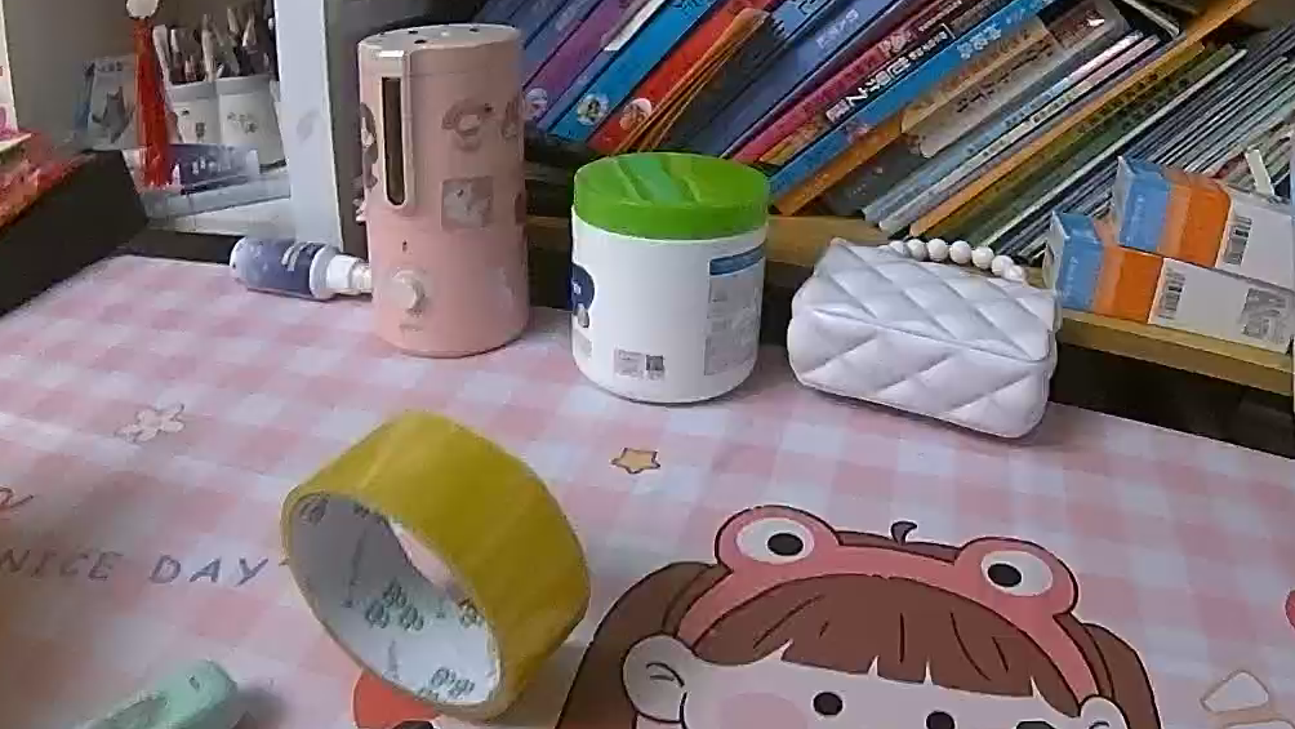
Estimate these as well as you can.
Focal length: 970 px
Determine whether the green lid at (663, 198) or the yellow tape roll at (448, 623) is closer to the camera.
The yellow tape roll.
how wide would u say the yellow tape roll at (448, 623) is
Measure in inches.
3 inches.
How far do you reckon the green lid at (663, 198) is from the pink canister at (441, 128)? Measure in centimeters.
11 centimeters.
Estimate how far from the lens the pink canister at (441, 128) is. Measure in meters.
0.41 meters.
